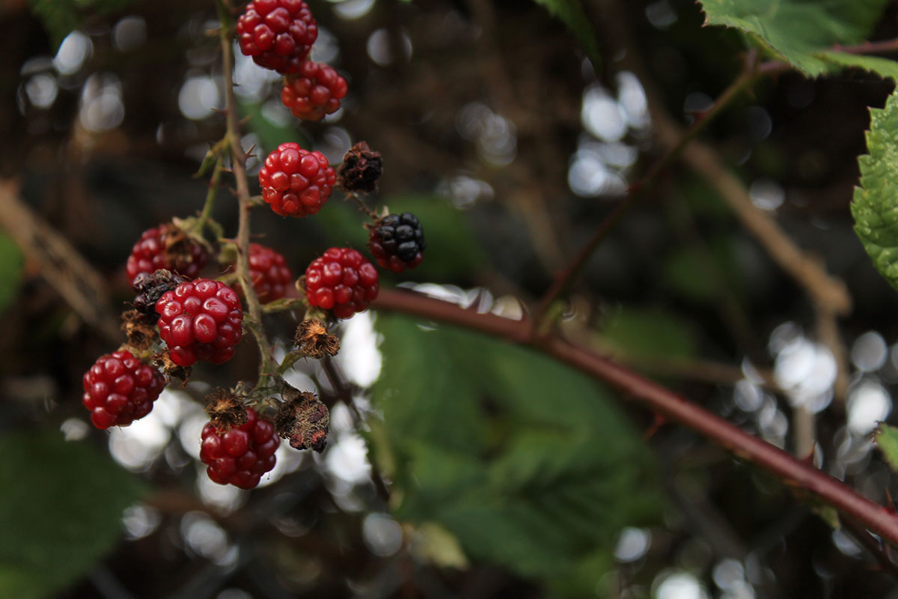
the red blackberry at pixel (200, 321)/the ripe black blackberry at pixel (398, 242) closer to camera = red blackberry
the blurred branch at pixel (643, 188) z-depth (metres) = 0.24
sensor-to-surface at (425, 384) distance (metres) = 0.34
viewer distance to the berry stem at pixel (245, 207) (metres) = 0.19
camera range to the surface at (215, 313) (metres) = 0.16
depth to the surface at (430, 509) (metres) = 0.30
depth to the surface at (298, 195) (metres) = 0.18
